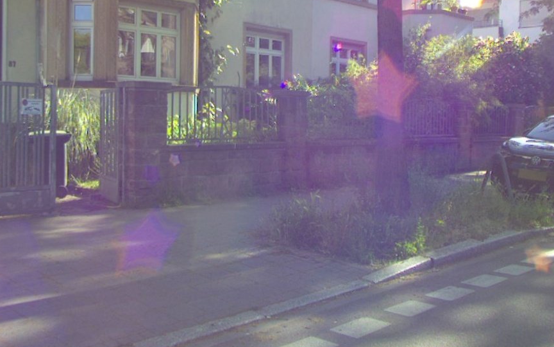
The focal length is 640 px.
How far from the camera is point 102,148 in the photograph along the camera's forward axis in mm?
10078

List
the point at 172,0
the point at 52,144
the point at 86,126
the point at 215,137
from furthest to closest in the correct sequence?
the point at 172,0 → the point at 86,126 → the point at 215,137 → the point at 52,144

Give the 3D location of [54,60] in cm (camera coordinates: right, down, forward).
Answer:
(-459, -224, 1265)

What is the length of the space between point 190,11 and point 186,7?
0.43ft

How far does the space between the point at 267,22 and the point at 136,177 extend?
1022cm

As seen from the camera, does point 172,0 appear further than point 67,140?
Yes

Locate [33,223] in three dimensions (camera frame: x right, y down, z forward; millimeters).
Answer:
(-2939, 576, 7513)

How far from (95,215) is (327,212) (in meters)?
3.01

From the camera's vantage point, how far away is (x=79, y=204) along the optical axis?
9.11m

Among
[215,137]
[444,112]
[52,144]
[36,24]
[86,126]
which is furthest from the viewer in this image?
[444,112]

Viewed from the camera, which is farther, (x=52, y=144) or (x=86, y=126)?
(x=86, y=126)

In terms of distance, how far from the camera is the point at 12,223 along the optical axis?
7.41m

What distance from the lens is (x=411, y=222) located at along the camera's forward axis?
7843 millimetres

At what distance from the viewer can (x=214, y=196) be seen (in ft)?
33.7

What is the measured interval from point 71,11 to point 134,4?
124 inches

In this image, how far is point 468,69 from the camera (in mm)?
21646

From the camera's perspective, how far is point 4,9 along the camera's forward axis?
40.9 ft

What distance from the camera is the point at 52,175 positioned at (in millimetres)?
8295

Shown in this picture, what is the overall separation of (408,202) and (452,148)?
8328 millimetres

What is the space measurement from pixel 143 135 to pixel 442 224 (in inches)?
168

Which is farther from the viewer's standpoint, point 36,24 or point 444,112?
point 444,112

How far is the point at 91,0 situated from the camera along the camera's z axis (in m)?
13.0

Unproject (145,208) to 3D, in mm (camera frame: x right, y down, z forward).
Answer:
(-1879, 471, 8959)
